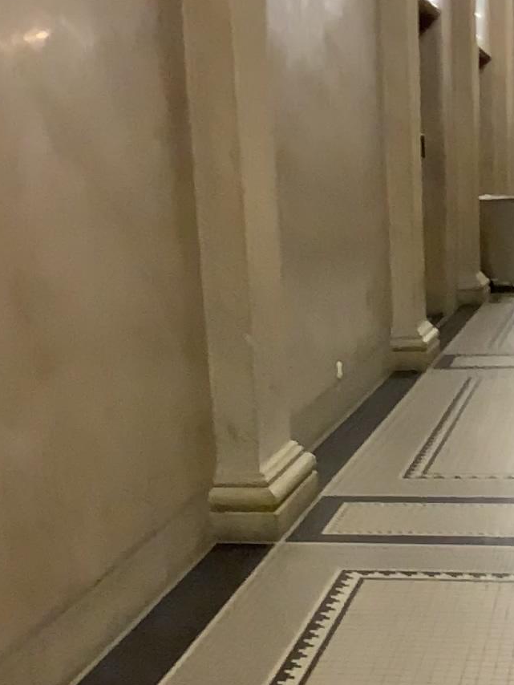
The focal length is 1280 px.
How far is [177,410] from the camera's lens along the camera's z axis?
15.6ft

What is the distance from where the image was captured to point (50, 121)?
365 cm

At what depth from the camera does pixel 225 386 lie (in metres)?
4.94

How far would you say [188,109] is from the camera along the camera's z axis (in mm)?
4799

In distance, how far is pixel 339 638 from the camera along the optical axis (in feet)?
12.7

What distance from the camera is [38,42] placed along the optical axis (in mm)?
3590

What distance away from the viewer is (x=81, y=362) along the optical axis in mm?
3834

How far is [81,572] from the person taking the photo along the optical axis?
12.4 feet

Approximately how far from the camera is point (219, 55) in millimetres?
4837
